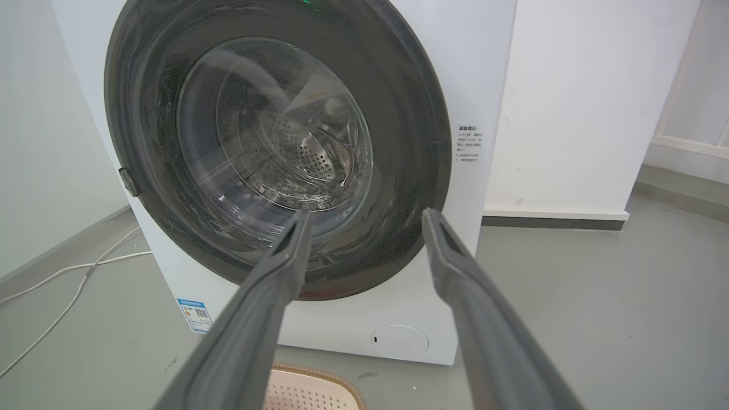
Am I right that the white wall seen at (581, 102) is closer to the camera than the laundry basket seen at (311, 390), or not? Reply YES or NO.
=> NO
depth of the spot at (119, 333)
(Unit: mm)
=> Approximately 724 millimeters.
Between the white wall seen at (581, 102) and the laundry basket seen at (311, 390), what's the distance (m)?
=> Somewhere around 1.00 meters.
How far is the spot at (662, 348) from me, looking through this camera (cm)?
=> Depth: 58 centimeters.
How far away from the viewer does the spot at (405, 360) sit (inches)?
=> Close to 24 inches.
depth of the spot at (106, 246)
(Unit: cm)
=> I'd estimate 111 centimeters.
